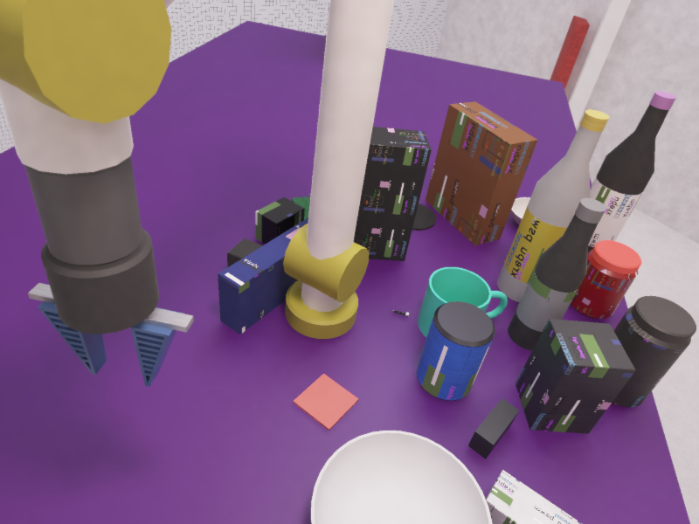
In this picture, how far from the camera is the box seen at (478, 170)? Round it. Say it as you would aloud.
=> eighty-six centimetres
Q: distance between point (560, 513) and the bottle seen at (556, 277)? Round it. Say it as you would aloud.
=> twenty-eight centimetres
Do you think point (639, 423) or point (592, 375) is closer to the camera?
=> point (592, 375)
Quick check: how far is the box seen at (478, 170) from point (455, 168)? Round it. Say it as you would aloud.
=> six centimetres
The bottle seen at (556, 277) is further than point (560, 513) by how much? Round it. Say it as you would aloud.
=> fourteen centimetres
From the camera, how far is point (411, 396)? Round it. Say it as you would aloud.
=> sixty-three centimetres
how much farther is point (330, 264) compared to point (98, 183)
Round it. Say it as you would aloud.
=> thirty-four centimetres
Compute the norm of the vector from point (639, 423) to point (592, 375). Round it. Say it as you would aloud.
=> sixteen centimetres
